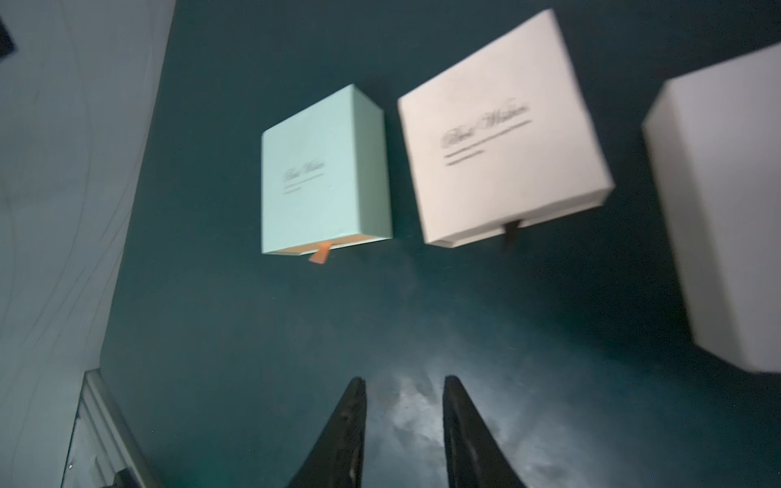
The width across the mint-green jewelry box near [326, 199] works out to 3.8 in.
In this photo, of the plain white box near [712, 126] and the mint-green jewelry box near [326, 199], the one closer to the camera is the plain white box.
The straight-line distance between the mint-green jewelry box near [326, 199] and the plain white box near [712, 126] is 6.8 in.
